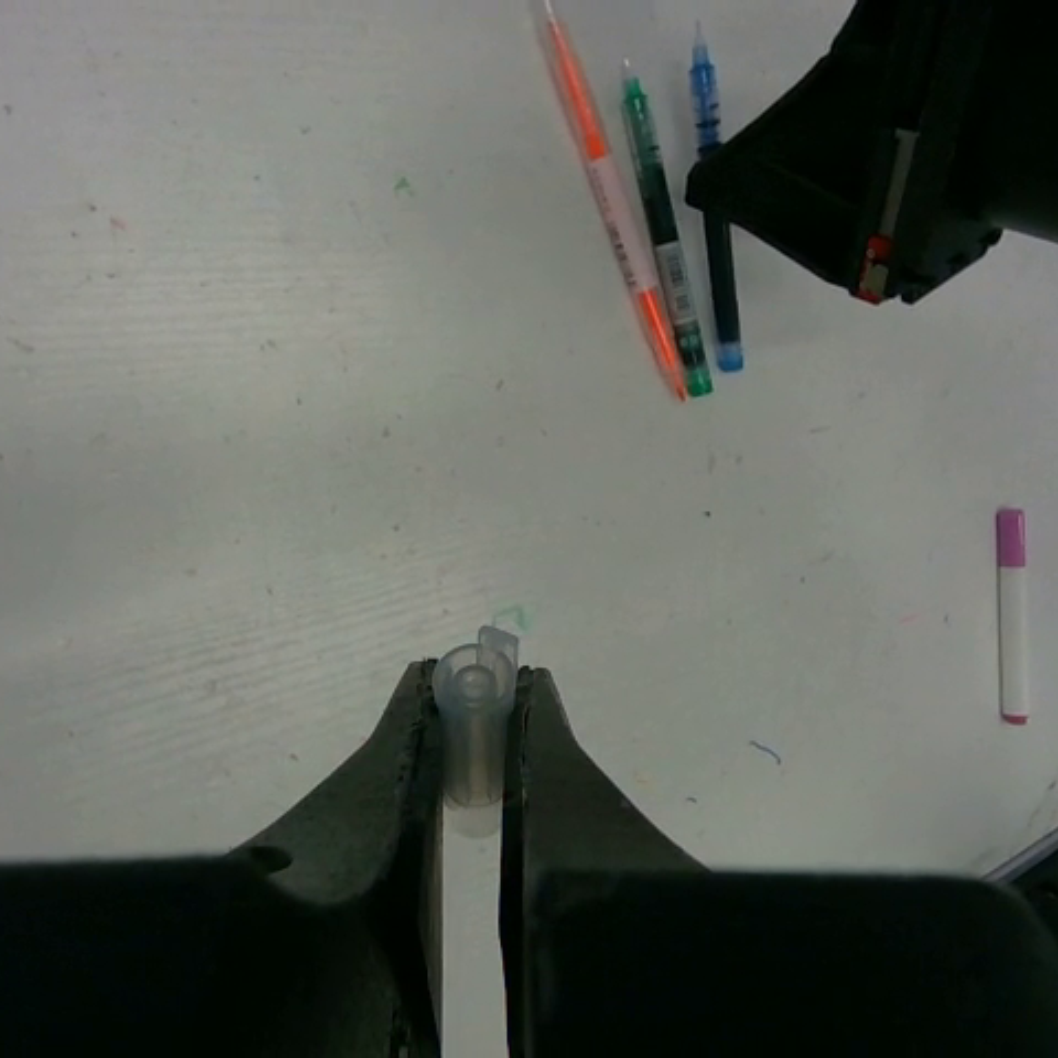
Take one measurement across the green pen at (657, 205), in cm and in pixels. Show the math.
Physical span ≈ 12.2 cm
Endpoints: (624, 60), (700, 393)
Span in the image = √((700 − 624)² + (393 − 60)²) = 342 px
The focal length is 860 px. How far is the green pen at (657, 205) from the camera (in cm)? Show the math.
Distance from the camera = focal length × physical span / span in the image = 860 × 12.2 / 342 = 30.7 cm
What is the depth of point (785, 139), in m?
0.268
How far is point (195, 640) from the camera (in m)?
0.251
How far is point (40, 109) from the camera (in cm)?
21.6
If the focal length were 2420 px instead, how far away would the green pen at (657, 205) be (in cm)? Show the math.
Distance from the camera = focal length × physical span / span in the image = 2420 × 12.2 / 342 = 86.3 cm
